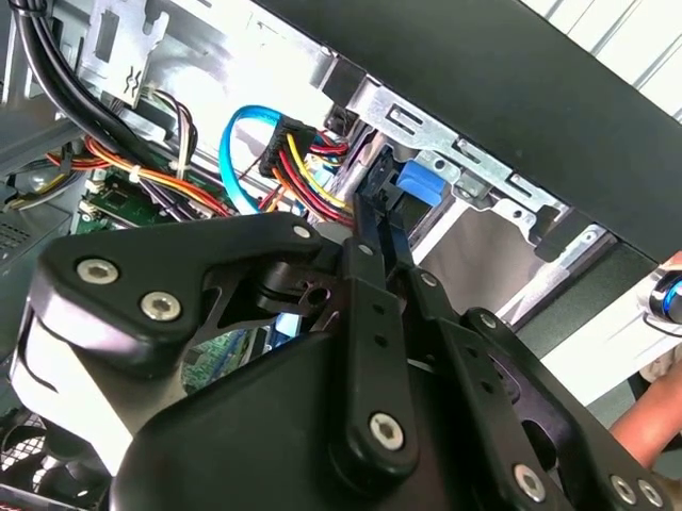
Weighing the point at x=28, y=54 against the point at x=589, y=347 for camera distance, the nearer is the point at x=28, y=54.
Weighing the point at x=476, y=188 against the point at x=111, y=297 for camera distance, the nearer is the point at x=111, y=297.
Weighing the point at x=204, y=39 against the point at x=114, y=346 for camera distance, the nearer is the point at x=114, y=346.
In camera coordinates, the point at x=440, y=29 has a depth of 11.2 cm.
